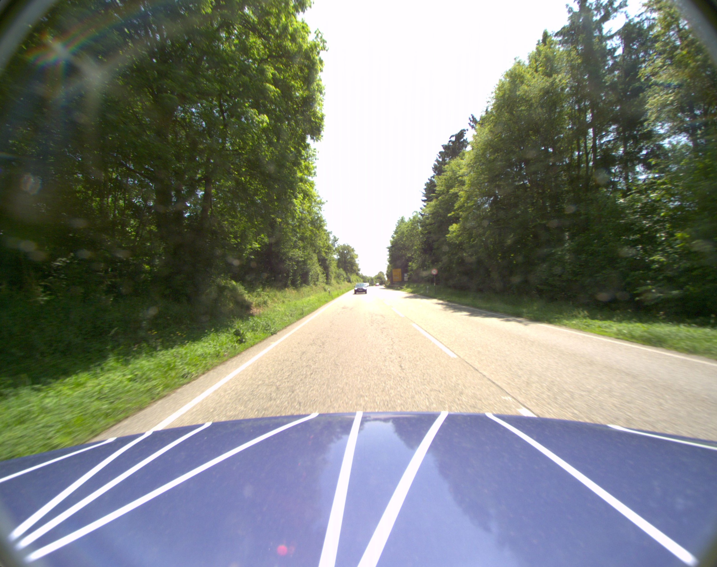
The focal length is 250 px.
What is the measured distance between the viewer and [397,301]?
65.7 feet

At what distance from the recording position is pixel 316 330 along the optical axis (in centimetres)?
905

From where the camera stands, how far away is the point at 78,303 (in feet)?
22.9

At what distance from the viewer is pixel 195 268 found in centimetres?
1010

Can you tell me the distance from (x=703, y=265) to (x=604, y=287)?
21.6 ft

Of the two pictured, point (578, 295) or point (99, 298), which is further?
point (578, 295)

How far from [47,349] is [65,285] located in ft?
10.7

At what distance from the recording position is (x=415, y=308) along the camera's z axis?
15.2m

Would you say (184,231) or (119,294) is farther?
(184,231)

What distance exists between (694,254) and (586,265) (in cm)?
598

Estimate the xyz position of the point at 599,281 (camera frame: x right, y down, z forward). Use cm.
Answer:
(1000, -18, 1053)

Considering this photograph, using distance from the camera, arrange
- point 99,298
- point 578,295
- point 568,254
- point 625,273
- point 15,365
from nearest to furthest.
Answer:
point 15,365
point 99,298
point 625,273
point 578,295
point 568,254

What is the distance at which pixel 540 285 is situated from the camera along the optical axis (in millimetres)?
15504

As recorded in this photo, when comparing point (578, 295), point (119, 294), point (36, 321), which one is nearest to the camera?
point (36, 321)

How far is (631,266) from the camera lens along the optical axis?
9588 millimetres

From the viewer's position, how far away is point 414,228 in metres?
52.2

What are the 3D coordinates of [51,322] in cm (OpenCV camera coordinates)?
(-664, 78, 542)

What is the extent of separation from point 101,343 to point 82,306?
83.4 inches

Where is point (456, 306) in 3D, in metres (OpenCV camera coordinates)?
(6.00, 1.25, 15.67)

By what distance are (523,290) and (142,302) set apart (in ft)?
67.1

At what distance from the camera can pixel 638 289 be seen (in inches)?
383

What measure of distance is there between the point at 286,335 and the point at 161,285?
17.2 feet

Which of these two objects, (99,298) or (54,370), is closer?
(54,370)
